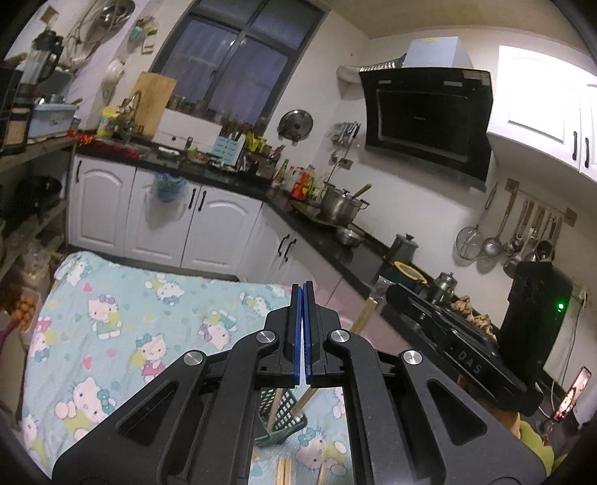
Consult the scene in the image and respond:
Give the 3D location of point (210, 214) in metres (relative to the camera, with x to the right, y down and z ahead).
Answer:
(-0.528, -0.142, 1.315)

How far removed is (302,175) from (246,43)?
131.9 centimetres

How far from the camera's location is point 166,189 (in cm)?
106.2

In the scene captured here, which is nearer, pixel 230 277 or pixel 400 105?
pixel 400 105

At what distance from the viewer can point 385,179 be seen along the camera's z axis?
54.89 inches

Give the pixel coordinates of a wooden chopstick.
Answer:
(303, 402)

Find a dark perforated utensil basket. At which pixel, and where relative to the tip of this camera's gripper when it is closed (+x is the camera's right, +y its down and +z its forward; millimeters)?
(286,422), offset (-18, 245, 136)

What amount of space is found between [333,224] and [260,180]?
879 millimetres

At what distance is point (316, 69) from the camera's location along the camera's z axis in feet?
5.471

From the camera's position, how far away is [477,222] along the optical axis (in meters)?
0.867

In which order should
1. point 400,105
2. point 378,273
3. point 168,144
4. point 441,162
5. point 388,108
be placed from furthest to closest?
point 168,144 > point 388,108 > point 400,105 > point 441,162 > point 378,273

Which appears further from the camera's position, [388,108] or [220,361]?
[388,108]

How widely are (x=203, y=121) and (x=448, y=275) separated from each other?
1843 mm

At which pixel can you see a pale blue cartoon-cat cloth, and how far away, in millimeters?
[112, 328], 333 millimeters

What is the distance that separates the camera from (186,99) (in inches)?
55.33

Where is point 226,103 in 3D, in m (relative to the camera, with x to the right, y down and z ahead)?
(-0.586, -1.105, 1.591)

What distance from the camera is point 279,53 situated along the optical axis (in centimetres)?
156.7

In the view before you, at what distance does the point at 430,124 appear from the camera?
95.7 cm

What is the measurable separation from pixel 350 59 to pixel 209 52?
1338 mm

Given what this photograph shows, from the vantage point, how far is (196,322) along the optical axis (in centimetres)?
48.5
